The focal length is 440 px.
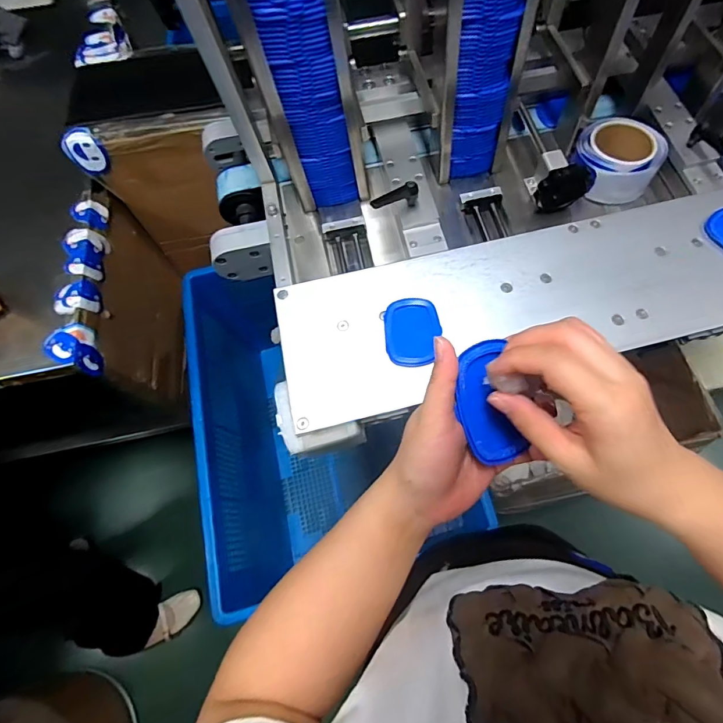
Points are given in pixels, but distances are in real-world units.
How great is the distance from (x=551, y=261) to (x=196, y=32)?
0.442 m

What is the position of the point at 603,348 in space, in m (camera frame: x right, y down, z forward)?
(0.141, -0.008, 0.238)

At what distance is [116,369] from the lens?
0.932 metres

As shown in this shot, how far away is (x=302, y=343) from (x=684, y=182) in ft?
1.817

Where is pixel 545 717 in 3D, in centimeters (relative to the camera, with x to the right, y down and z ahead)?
(8.4, 15.9, 20.0)

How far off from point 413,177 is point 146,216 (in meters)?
0.720

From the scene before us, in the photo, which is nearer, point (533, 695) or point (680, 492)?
point (533, 695)

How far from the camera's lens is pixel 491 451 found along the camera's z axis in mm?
292

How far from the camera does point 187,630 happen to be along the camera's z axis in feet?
4.246

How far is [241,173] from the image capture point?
678 mm

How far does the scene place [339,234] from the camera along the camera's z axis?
600 mm

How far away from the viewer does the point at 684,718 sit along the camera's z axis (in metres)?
0.188

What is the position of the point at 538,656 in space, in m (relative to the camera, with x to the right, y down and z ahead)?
(0.090, 0.145, 0.219)

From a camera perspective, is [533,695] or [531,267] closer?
[533,695]

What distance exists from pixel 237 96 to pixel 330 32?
0.139 meters

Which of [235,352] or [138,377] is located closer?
[138,377]

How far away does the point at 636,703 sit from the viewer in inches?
7.69

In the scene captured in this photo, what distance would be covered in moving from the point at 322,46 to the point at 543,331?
36.7 centimetres

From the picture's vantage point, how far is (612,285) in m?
0.487

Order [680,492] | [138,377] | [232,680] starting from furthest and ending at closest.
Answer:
[138,377] > [232,680] > [680,492]

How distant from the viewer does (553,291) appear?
19.43 inches

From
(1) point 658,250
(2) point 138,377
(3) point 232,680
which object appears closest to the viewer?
(3) point 232,680

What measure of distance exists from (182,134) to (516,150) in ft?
2.049
